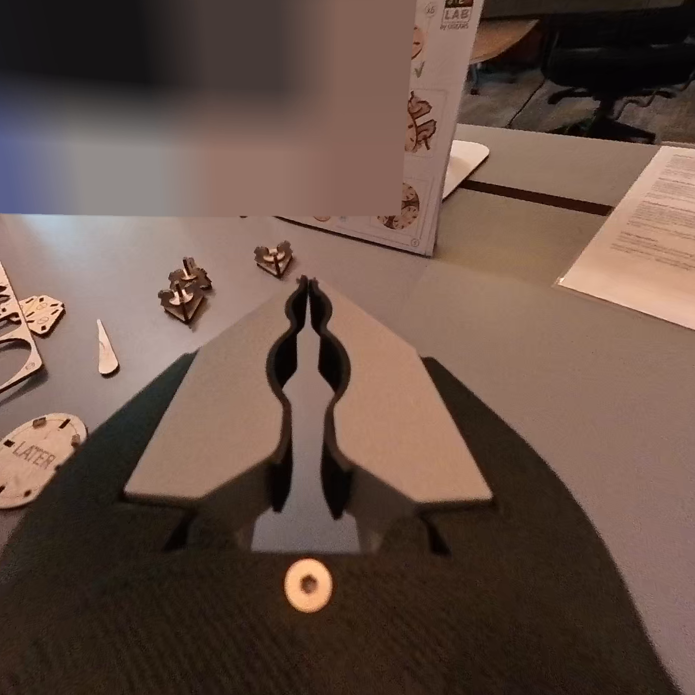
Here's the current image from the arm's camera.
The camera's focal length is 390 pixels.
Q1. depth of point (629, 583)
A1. about 0.16 m

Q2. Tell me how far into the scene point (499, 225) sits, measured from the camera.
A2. about 0.33 m

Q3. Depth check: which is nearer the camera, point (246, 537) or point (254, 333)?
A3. point (254, 333)

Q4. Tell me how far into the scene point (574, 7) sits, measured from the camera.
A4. about 0.22 m

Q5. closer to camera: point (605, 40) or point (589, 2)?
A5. point (589, 2)

